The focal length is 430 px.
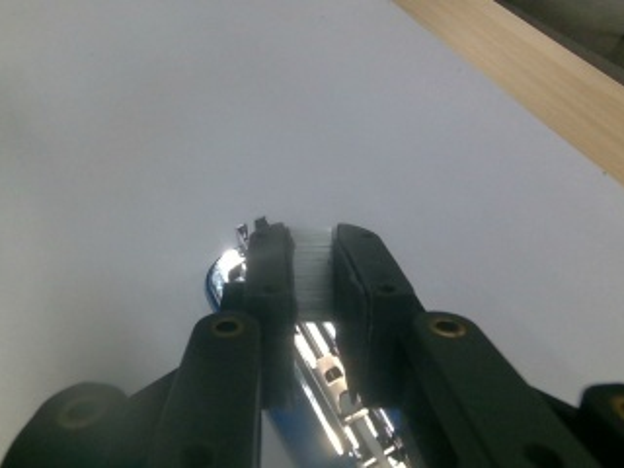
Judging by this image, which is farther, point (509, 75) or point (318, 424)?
point (509, 75)

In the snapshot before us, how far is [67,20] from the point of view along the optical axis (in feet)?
1.049

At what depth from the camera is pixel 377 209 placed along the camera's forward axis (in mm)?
240

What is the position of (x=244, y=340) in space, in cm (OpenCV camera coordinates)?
(-1.1, 1.7, 6.6)

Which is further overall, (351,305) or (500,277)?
(500,277)

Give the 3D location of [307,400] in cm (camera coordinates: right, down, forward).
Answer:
(-0.2, 6.6, 16.9)

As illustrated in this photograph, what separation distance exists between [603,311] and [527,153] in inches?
3.90

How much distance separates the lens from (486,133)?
27.2cm

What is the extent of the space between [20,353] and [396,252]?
193 millimetres

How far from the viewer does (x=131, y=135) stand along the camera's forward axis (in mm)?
260

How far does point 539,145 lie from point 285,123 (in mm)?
154

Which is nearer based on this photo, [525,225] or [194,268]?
[194,268]

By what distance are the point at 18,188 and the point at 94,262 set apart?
7.7 cm

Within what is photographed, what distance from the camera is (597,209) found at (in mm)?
246

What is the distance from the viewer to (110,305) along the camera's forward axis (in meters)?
0.204

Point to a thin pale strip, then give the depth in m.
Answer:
(309, 264), 0.097 m

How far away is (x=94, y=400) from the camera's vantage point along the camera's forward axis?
59 mm

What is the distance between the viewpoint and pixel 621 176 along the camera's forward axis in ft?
0.950
